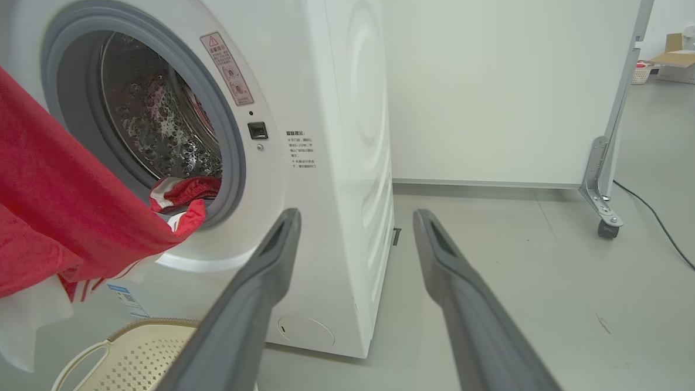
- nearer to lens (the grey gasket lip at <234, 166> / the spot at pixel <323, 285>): the grey gasket lip at <234, 166>
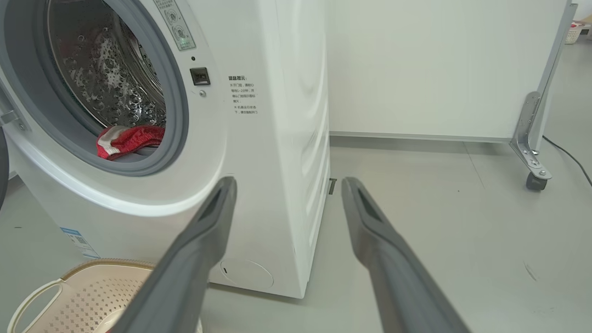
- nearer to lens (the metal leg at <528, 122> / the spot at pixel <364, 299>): the spot at pixel <364, 299>
